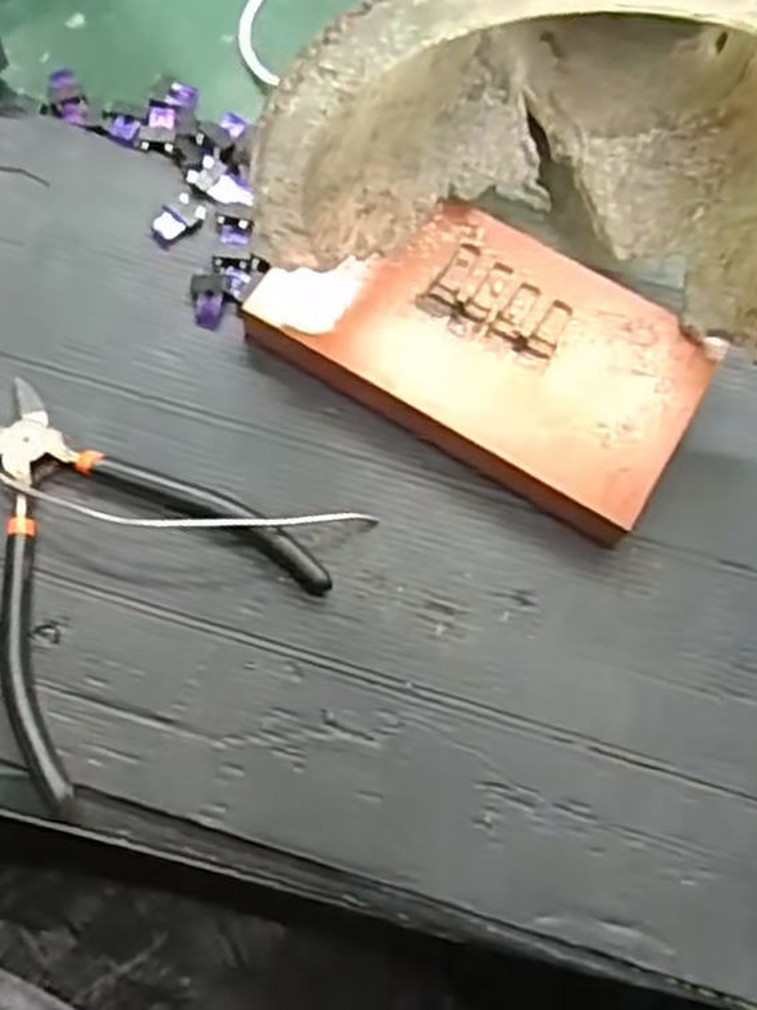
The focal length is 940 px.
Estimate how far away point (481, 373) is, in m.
0.364
